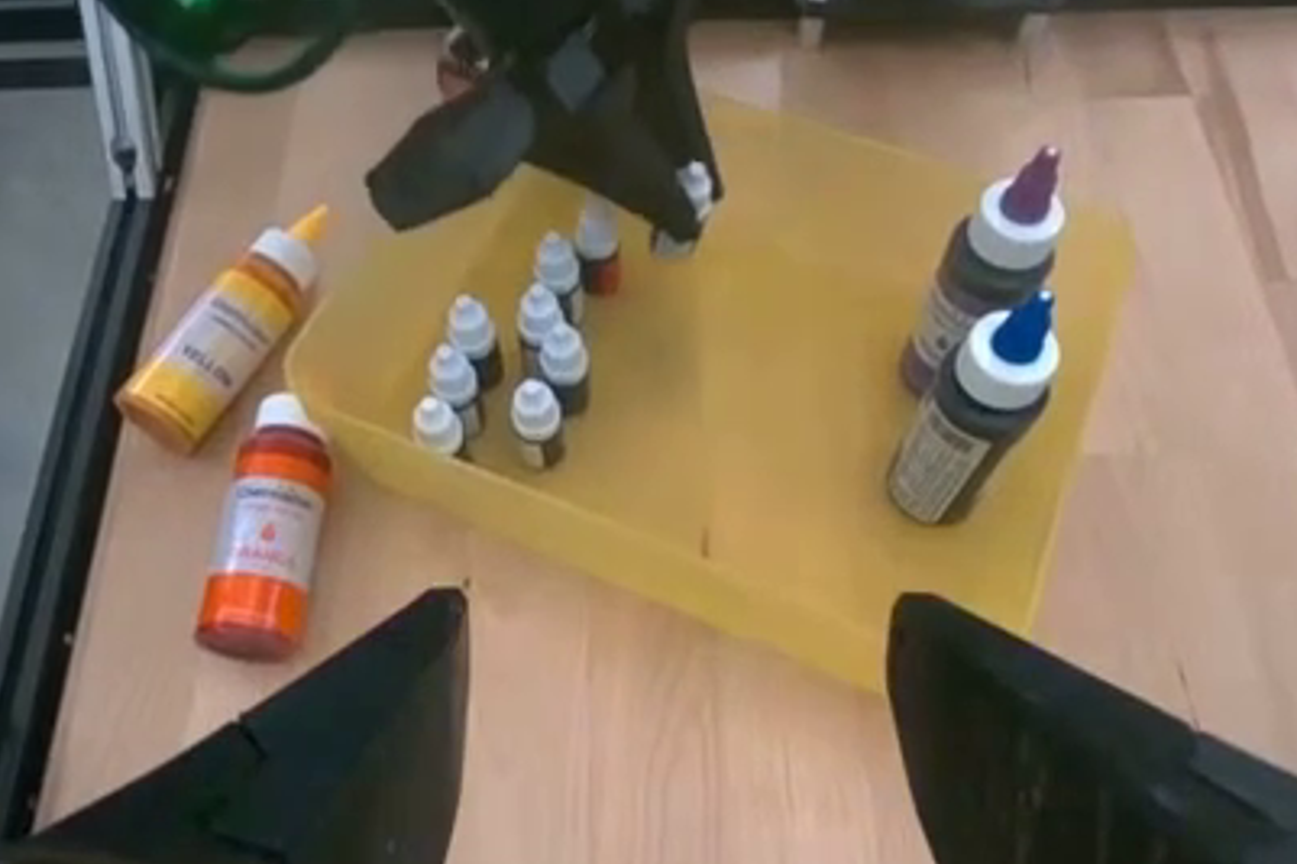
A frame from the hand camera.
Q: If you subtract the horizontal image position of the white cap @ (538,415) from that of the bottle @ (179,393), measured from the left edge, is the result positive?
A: No.
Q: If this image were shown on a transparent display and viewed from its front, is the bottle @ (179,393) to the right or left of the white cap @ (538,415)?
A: Left.
